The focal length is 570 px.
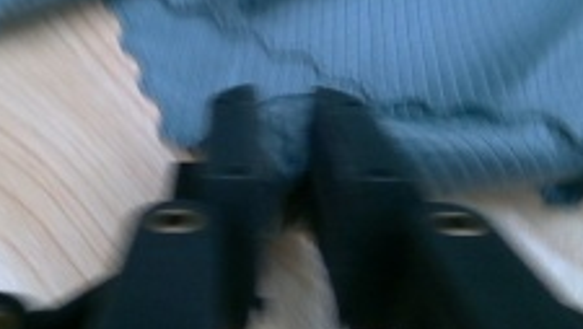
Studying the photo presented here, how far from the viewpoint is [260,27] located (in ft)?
0.42

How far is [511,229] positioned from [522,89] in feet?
0.09

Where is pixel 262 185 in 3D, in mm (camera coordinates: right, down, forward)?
(-4, 3, 77)

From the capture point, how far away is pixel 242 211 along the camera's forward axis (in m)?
0.08

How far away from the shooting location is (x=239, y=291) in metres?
0.08

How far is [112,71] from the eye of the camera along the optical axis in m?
0.13

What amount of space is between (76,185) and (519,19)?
10.1 cm

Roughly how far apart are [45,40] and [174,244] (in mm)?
89

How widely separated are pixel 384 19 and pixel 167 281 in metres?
0.09

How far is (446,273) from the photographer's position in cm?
6.3

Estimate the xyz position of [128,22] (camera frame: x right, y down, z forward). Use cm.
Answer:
(-3.9, -3.4, 12.8)

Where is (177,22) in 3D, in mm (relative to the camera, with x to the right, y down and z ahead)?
(-27, -33, 128)

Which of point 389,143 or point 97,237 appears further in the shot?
point 97,237

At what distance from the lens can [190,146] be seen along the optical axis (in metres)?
0.11

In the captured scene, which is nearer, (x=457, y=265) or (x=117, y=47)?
(x=457, y=265)

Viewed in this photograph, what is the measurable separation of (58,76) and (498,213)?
0.334ft

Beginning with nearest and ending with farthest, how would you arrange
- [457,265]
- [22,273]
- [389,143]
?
1. [457,265]
2. [389,143]
3. [22,273]

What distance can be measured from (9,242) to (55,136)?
0.03 meters

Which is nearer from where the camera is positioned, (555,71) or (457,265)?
(457,265)

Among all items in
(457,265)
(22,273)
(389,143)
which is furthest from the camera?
(22,273)

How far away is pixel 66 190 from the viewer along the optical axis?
0.387 feet

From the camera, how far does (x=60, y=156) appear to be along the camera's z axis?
12.1 centimetres

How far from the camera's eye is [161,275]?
0.06m
